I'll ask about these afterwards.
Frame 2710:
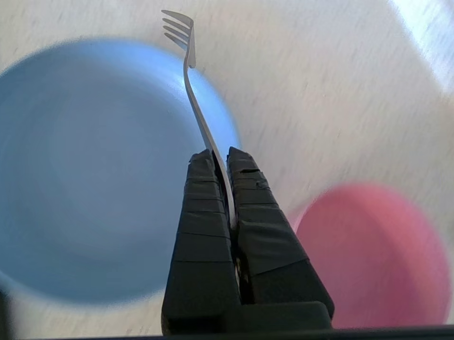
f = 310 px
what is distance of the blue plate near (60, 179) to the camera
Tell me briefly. Its depth is about 22.0 centimeters.
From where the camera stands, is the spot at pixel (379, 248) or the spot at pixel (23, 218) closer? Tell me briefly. The spot at pixel (23, 218), by the look of it.
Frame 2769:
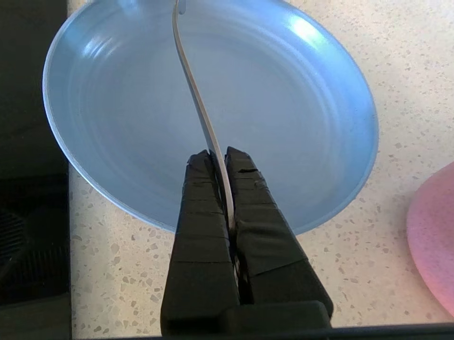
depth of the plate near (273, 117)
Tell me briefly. Looks like 21.2 centimeters.
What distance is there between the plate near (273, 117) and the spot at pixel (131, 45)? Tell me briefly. ~10.8 centimeters
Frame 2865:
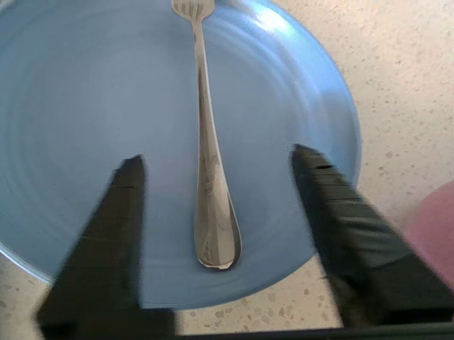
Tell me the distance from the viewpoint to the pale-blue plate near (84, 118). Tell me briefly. Roughly 15.7 centimeters from the viewpoint.
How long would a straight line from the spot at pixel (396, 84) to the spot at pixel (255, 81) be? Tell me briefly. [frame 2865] 11.9 centimeters or so.
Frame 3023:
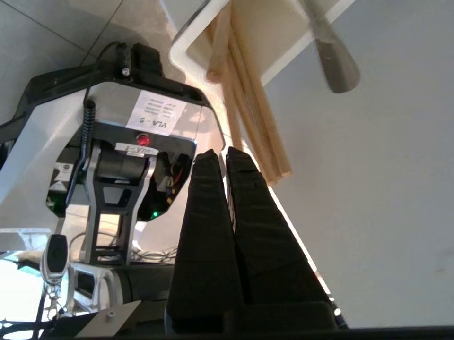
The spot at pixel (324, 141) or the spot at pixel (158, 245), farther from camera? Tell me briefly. The spot at pixel (158, 245) is further away.
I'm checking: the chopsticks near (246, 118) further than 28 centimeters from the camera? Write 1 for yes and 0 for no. 0
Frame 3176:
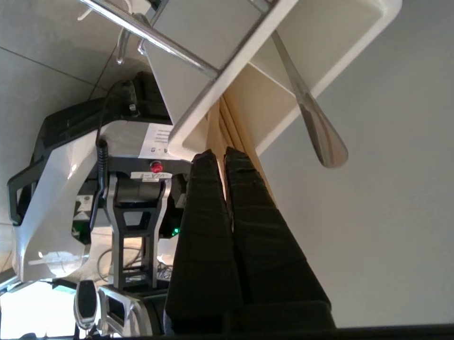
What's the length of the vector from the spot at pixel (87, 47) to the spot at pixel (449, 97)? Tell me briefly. ~71.6 centimeters
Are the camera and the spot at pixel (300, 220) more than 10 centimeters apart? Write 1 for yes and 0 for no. 1
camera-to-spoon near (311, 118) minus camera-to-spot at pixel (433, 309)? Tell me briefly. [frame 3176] I'd say 4.0 centimeters.
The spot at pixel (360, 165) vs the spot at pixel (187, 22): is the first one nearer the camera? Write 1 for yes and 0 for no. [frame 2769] 1
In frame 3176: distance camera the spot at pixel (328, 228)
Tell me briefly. Maybe 21.9 centimeters.
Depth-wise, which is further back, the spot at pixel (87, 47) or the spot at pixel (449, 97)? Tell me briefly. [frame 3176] The spot at pixel (87, 47) sits farther back.
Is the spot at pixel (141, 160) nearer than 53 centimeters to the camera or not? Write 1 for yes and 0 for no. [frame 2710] 1
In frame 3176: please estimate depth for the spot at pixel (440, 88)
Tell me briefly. Estimated at 18.9 centimeters.
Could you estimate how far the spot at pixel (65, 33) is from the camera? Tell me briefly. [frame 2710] 26.2 centimeters or so.
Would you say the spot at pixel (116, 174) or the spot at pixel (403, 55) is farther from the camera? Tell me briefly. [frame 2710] The spot at pixel (403, 55), it's more distant.
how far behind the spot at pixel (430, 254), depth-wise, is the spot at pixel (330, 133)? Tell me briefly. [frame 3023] Just about 4.7 centimeters.
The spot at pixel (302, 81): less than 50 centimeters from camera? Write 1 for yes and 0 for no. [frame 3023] 1
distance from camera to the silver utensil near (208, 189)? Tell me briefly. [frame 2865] Close to 15.4 centimeters.
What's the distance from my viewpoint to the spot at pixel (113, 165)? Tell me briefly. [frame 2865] Around 15.1 centimeters.
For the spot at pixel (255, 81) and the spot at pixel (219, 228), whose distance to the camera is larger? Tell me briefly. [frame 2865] I think the spot at pixel (255, 81).
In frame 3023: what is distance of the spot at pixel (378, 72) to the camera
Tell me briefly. It's 20.2 centimeters away.
